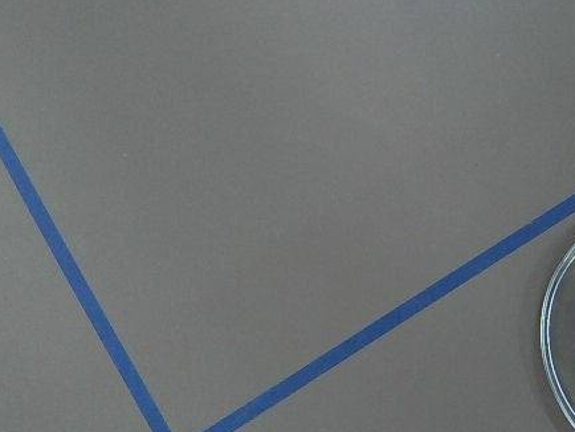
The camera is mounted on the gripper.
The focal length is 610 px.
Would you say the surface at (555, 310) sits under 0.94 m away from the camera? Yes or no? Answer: yes
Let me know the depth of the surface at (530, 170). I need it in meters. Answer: I'd say 0.396 m.
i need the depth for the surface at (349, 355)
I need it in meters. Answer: 0.391 m, roughly.
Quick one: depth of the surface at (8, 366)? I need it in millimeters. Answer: It's about 408 mm away.
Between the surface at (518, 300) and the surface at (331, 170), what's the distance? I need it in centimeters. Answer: Just about 14.8 cm.
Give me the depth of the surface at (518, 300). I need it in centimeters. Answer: 38.6 cm or so.
